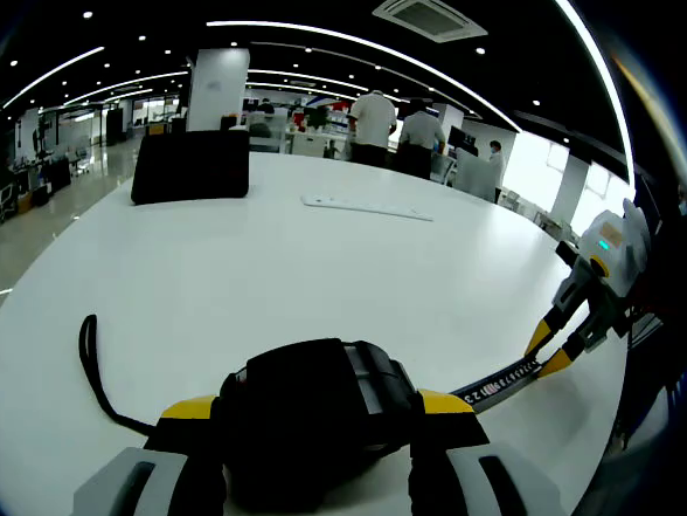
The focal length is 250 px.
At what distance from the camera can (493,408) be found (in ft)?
0.509

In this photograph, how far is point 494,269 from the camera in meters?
0.408

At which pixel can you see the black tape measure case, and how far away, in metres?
[319,418], 0.059 metres

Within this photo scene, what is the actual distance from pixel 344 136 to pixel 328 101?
3.256 meters

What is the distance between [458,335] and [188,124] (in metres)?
5.882

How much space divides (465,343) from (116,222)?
19.76 inches

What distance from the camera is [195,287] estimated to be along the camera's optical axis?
20.6 cm

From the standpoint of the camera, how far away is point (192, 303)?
0.614 ft

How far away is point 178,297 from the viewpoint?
0.616 ft

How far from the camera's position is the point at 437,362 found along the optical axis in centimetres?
19.4

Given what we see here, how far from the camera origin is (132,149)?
3445 mm

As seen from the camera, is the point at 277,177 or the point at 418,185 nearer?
the point at 277,177

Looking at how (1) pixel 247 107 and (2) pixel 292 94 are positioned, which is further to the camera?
(2) pixel 292 94

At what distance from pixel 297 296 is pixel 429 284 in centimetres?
17.0

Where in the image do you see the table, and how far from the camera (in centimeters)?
[353,272], 28.7 centimeters

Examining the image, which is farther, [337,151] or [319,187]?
[337,151]

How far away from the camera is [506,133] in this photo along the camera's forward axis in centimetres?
486.9

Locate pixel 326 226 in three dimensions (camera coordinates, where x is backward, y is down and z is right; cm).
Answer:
(-38.2, -4.9, -2.6)

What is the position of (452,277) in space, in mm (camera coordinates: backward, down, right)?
(-335, 26, 158)
